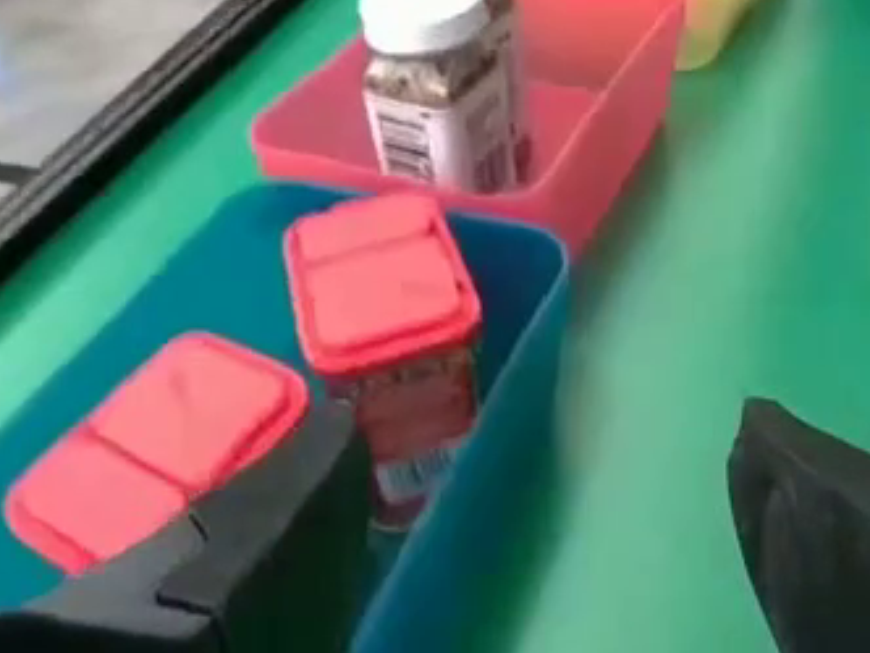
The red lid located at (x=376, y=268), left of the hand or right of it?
Pretty sure it's left.
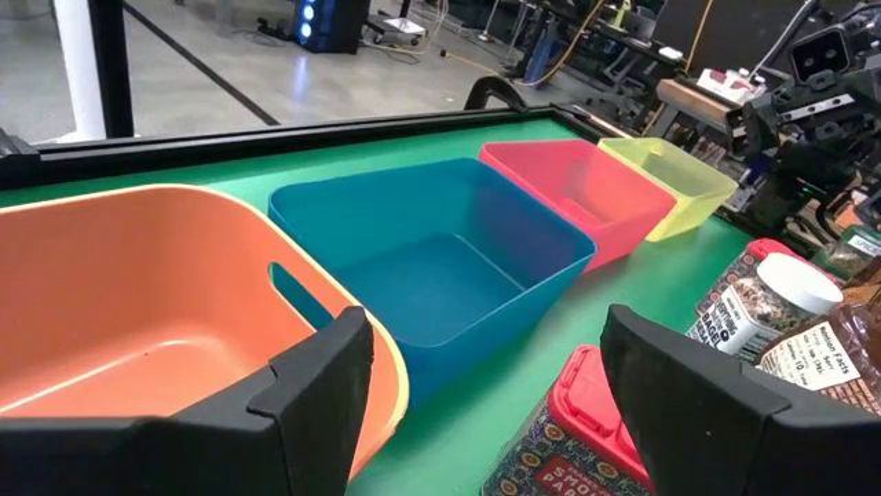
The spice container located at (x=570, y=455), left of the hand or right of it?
Pretty sure it's right.
